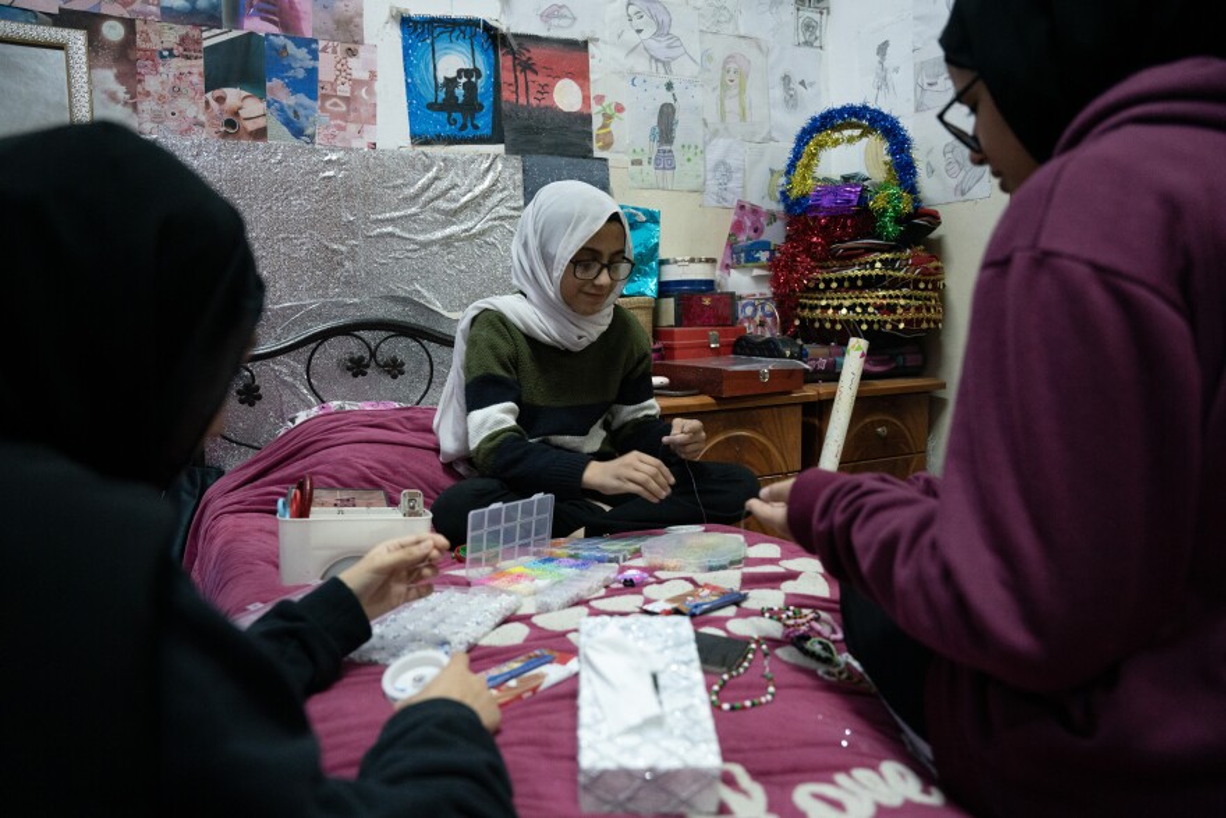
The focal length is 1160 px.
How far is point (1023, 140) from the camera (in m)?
1.166
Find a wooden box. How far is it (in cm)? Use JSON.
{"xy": [733, 375], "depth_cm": 252.2}
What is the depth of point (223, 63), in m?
2.414
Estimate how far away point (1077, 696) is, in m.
1.074
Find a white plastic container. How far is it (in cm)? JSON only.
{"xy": [337, 539], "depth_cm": 163.5}
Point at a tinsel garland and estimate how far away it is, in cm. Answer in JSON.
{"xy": [847, 134], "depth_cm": 298.2}
